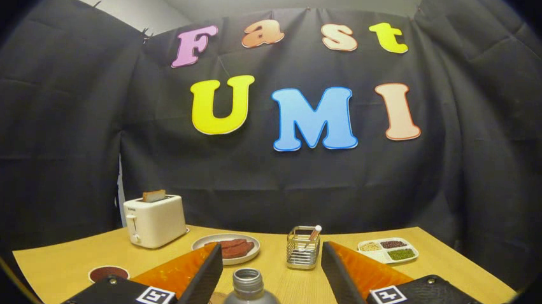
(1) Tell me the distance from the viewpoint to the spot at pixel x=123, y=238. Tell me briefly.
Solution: The distance between the lens and the spot at pixel x=123, y=238 is 56.0 cm.
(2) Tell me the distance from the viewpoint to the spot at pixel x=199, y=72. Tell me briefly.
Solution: The distance between the lens and the spot at pixel x=199, y=72 is 96.8 cm.
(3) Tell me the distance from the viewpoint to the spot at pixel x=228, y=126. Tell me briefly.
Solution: The distance between the lens and the spot at pixel x=228, y=126 is 88.4 cm.
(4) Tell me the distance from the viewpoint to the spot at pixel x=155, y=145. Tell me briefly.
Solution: The distance between the lens and the spot at pixel x=155, y=145 is 95.8 cm.
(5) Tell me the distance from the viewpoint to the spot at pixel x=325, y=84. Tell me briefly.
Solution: The distance between the lens and the spot at pixel x=325, y=84 is 83.4 cm.
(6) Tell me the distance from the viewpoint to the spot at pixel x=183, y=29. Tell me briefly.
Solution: The distance between the lens and the spot at pixel x=183, y=29 is 107.7 cm.
